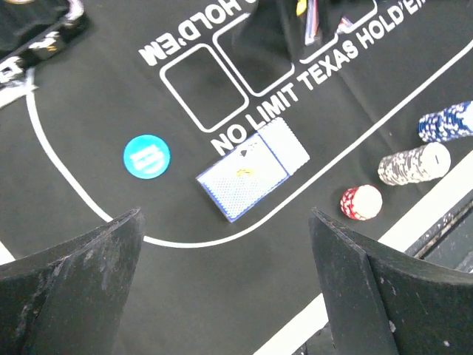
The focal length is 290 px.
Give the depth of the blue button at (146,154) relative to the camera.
Approximately 0.330 m
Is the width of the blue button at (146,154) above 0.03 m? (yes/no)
Yes
